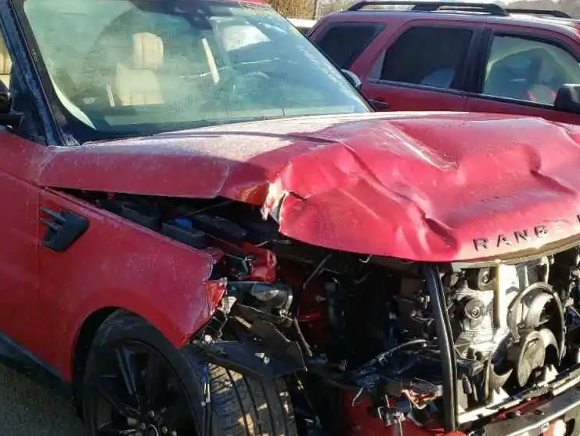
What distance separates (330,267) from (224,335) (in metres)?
0.43

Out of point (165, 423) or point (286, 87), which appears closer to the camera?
point (165, 423)

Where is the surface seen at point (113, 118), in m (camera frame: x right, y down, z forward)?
(-0.73, -0.41, 3.10)

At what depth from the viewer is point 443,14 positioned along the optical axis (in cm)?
671

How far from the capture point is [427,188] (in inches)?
93.1

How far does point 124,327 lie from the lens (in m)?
2.58

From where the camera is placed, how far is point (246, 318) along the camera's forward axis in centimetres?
229

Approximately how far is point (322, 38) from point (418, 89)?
1.32 meters

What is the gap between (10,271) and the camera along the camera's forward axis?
313 centimetres

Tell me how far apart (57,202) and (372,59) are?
15.0 feet

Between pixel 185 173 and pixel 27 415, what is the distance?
192cm

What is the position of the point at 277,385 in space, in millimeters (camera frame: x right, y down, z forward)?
(-41, 550, 2444)

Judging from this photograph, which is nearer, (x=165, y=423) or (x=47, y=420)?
(x=165, y=423)

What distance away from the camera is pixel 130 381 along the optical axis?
104 inches

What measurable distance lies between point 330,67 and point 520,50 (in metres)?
2.62

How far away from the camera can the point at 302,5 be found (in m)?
26.7

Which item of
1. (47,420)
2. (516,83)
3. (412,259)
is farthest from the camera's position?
(516,83)

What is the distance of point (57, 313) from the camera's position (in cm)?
290

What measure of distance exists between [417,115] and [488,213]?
978 millimetres

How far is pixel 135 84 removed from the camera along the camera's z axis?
3283 mm

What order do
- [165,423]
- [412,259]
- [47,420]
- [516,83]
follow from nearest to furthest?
[412,259], [165,423], [47,420], [516,83]

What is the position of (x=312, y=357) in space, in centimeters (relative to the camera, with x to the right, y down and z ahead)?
(7, 44, 237)
